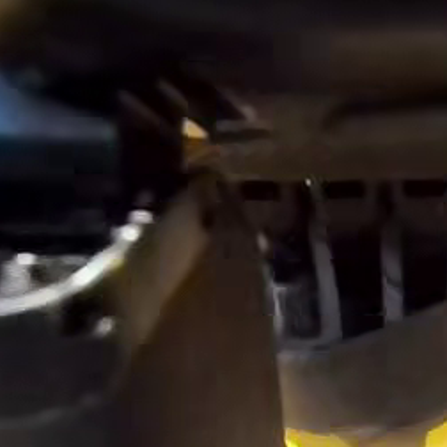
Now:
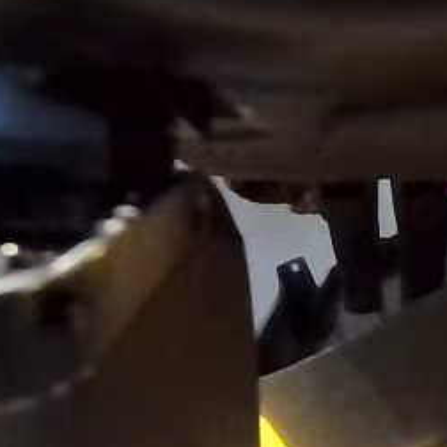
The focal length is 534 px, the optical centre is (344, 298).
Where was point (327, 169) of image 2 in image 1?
on the gripper
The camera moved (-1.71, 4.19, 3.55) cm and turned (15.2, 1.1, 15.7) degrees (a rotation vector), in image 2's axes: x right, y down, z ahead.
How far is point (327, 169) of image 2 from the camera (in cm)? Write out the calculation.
Match in image 1: it moves with the camera, so can't triangulate
Estimated depth ~ 6.8 cm
